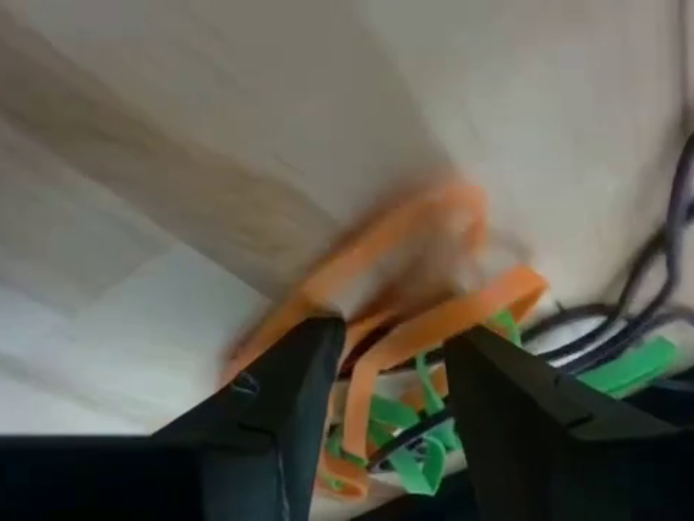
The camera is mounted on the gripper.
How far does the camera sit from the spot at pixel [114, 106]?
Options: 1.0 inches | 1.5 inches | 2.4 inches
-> 2.4 inches
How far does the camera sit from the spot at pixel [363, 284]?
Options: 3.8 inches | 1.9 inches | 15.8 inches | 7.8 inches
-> 3.8 inches
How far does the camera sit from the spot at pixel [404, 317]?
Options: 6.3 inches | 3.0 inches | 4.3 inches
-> 4.3 inches
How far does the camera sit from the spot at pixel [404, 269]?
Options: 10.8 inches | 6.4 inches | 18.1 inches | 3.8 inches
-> 3.8 inches
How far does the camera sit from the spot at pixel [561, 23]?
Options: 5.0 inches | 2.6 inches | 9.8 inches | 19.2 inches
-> 2.6 inches
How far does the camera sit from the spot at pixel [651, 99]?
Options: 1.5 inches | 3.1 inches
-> 3.1 inches
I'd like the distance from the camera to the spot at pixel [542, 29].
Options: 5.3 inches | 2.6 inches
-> 2.6 inches
